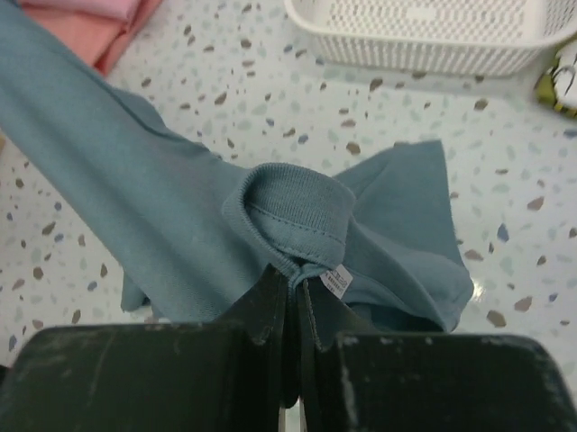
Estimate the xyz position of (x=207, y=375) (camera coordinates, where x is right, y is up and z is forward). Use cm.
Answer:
(-0.8, -1.4, 3.2)

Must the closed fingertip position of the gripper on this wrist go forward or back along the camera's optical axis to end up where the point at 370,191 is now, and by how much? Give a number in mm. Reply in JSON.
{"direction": "forward", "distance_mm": 289}

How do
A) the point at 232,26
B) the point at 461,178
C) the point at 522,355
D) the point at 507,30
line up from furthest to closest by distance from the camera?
the point at 232,26, the point at 507,30, the point at 461,178, the point at 522,355

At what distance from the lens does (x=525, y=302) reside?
390mm

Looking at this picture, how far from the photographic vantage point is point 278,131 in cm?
50.3

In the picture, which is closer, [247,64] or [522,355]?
[522,355]

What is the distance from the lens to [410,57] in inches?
17.61

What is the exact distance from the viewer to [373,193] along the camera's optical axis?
1.434 ft

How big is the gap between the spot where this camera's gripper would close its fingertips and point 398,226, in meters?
0.302

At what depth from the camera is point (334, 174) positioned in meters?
0.471

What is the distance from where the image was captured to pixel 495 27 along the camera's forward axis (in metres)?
0.478

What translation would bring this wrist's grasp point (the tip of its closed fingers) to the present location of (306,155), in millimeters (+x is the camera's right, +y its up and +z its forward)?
(16, 109, 336)

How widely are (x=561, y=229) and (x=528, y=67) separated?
0.722ft

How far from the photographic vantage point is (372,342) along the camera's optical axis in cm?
3.3

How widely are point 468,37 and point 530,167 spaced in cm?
20.2

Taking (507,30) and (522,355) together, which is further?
(507,30)

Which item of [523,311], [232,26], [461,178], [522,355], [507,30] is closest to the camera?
[522,355]

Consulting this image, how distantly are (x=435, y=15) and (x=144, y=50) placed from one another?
46.2cm

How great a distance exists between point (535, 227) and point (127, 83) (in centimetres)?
62.5

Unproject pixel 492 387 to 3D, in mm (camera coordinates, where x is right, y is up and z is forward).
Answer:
(17, -14, 30)

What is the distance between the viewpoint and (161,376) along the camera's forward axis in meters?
0.031

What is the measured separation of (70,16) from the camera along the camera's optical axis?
0.562 m

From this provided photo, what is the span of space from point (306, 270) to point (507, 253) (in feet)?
1.225

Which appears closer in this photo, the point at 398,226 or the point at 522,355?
the point at 522,355

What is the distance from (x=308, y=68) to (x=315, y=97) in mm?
51

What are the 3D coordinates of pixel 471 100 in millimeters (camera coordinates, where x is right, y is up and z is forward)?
(231, 160, 462)

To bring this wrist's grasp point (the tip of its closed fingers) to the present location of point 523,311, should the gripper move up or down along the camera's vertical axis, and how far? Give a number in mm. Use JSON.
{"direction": "down", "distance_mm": 82}
